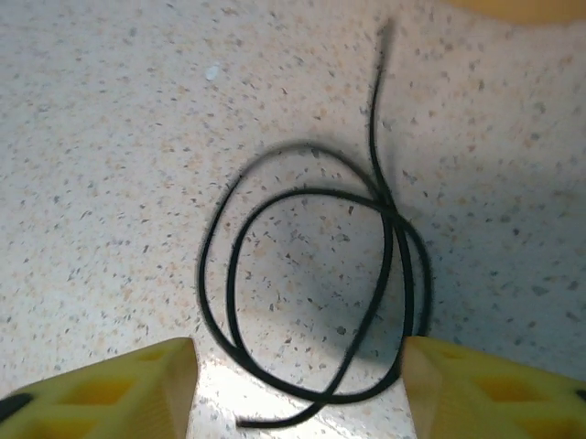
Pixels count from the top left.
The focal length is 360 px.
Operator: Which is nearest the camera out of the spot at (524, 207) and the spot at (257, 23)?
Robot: Going with the spot at (524, 207).
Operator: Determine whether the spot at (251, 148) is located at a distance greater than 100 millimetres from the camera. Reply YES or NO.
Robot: YES
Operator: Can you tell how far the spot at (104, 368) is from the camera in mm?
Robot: It's about 74 millimetres away.
